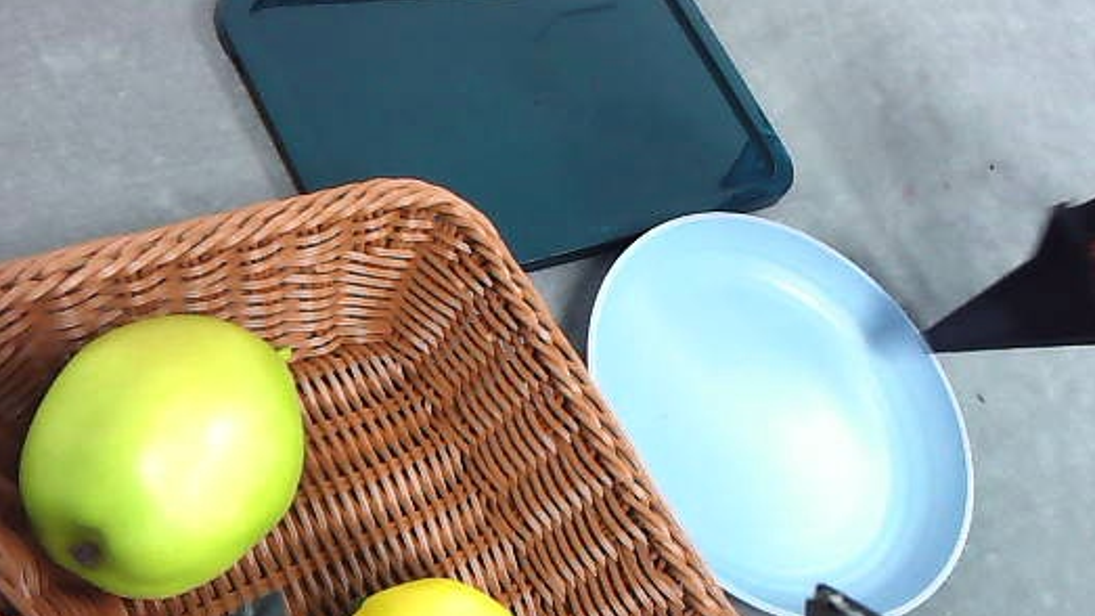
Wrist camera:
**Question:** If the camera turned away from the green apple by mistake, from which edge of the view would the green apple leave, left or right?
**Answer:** left

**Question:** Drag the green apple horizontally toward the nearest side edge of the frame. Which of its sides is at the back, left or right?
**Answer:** right

